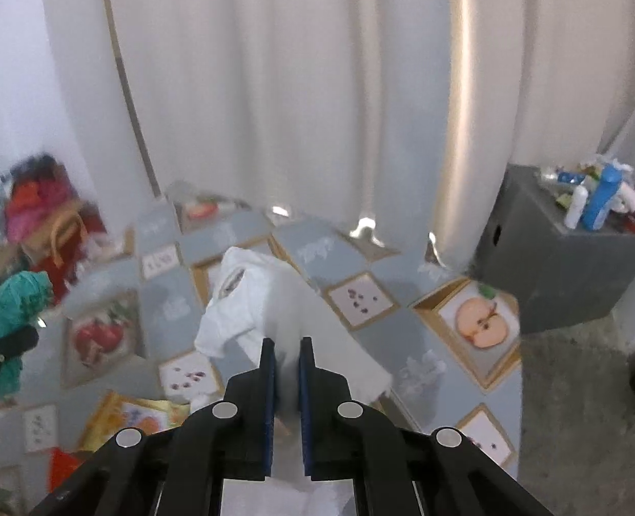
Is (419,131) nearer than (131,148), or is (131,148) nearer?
(419,131)

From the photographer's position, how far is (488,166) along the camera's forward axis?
80.2 cm

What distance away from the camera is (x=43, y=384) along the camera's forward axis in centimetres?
24.2

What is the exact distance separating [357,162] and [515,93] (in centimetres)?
56.3

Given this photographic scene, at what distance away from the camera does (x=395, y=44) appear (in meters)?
0.677

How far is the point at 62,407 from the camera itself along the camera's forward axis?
22.6 centimetres

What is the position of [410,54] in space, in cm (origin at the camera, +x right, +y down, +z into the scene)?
(25.2, -53.2, 68.2)

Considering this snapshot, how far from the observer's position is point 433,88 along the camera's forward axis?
2.388 ft

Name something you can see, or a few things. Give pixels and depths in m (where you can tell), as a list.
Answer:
- grey box (559, 264): 0.625 m
- white plastic bag (252, 305)
- orange-and-yellow snack packet (129, 417): 0.230 m

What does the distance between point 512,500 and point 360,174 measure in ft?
3.473

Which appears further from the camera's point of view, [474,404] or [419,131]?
[419,131]

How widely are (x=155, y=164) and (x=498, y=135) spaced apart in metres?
1.209

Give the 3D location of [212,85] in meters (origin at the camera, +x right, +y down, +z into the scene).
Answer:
(-0.326, -0.567, 0.886)

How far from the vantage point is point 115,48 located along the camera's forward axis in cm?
78.8

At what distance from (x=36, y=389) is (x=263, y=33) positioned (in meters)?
0.984

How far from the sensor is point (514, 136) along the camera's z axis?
0.752 m

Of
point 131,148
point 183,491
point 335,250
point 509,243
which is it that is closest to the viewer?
point 183,491

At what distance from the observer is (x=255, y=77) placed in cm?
85.6
